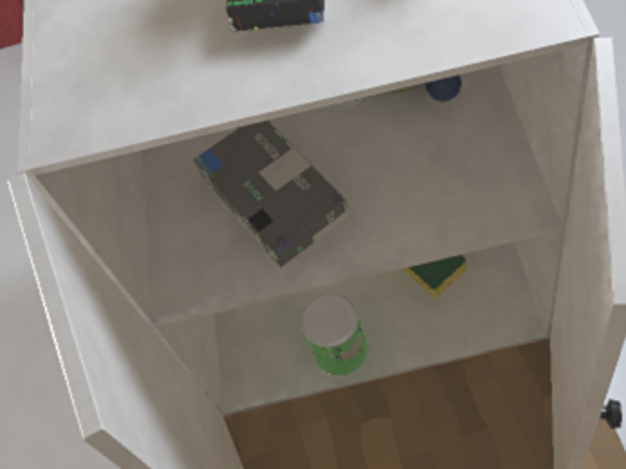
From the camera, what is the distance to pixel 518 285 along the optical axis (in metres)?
1.211

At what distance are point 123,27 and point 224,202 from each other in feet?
0.985

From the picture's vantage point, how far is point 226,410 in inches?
47.19

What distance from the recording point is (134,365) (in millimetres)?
761

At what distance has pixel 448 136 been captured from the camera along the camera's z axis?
992mm

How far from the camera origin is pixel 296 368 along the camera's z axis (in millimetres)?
1210

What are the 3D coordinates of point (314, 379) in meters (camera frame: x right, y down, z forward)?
(0.003, 0.196, 1.197)

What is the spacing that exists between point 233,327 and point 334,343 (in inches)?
8.26

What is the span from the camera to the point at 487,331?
1.187 metres

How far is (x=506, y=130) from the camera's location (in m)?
0.982

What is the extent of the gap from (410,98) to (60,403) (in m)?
1.251

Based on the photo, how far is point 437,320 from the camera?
1.208 m

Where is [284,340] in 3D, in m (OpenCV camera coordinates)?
(-0.040, 0.147, 1.233)

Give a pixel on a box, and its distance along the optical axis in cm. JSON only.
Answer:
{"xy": [273, 190], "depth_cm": 95.5}

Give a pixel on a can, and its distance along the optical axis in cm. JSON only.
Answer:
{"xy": [334, 334], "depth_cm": 110.4}
